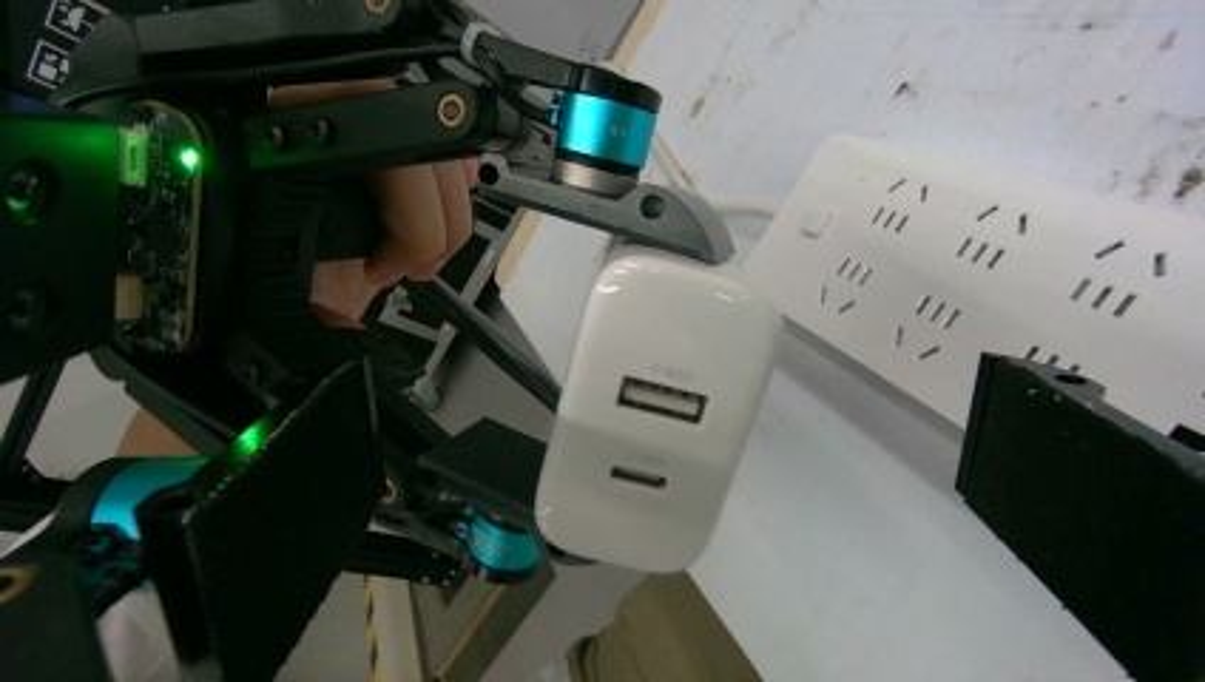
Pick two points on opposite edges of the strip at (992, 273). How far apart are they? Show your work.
Physical size ≈ 8.9 cm
Edges: (957, 424), (1013, 186)
Apparent size = √((1013 - 957)² + (424 - 186)²) = 244 px
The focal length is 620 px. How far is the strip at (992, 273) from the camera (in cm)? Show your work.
Depth = focal length × physical size / apparent size = 620 × 8.9 / 244 = 22.6 cm
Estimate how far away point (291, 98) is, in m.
0.099
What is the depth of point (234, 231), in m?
0.101
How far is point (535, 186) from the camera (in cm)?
8.1
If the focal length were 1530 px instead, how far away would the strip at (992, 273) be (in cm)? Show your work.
Depth = focal length × physical size / apparent size = 1530 × 8.9 / 244 = 55.8 cm
